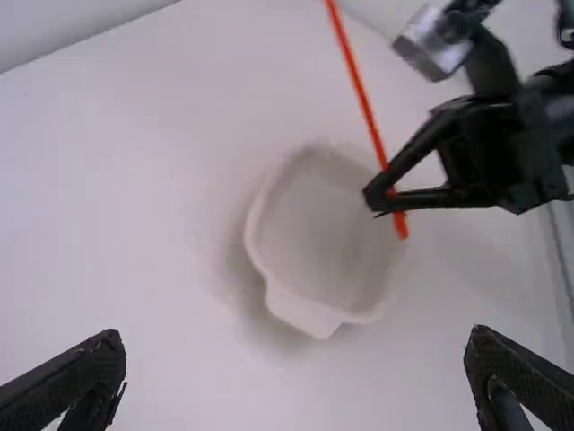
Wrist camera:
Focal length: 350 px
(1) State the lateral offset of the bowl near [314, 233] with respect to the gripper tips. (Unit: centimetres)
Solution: 2.0 cm right.
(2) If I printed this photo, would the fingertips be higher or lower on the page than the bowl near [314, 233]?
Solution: Lower.
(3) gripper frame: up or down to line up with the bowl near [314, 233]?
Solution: Down.
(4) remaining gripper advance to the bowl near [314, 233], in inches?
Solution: Roughly 9.7 in.
